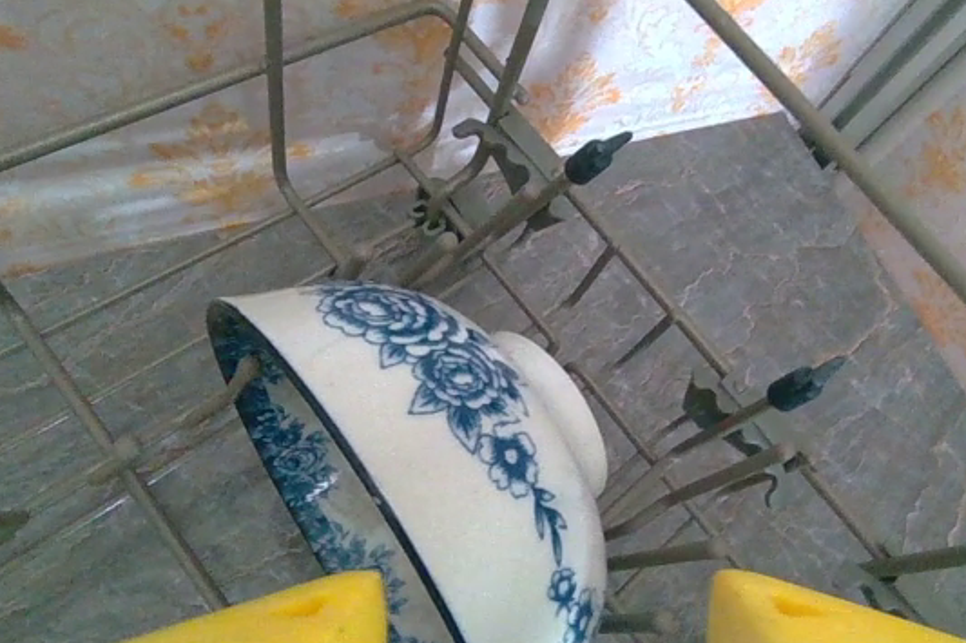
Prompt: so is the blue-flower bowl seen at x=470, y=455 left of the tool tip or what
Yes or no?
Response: Yes

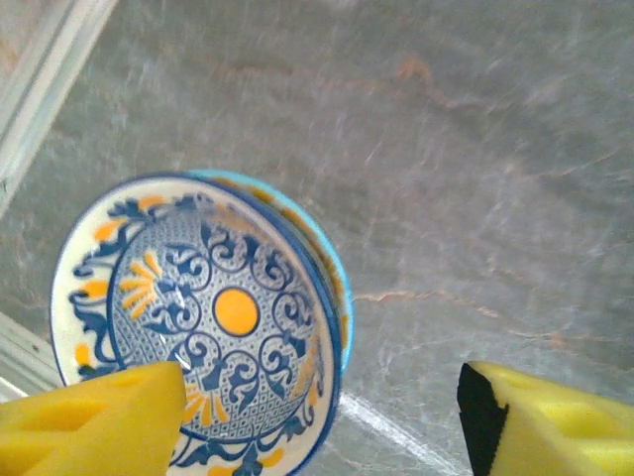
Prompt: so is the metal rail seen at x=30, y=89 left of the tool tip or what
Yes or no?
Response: Yes

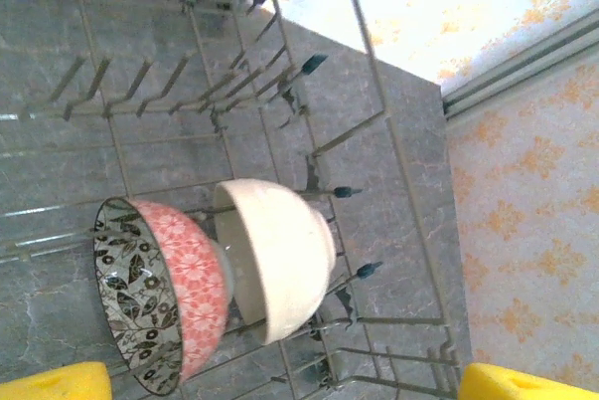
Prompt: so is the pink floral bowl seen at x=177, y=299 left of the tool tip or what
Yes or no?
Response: Yes

